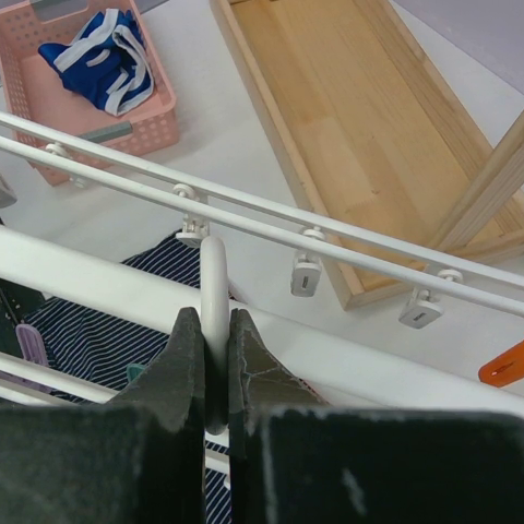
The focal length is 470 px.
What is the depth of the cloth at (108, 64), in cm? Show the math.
Physical size ≈ 12.7 cm
Edges: (66, 88), (143, 45)
Size in pixels = sqrt((143 - 66)^2 + (88 - 45)^2) = 88 px
Distance = focal length * physical size / size in pixels = 470 * 12.7 / 88 = 67.8 cm
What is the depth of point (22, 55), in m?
0.739
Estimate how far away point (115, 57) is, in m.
0.678
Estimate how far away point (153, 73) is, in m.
0.691
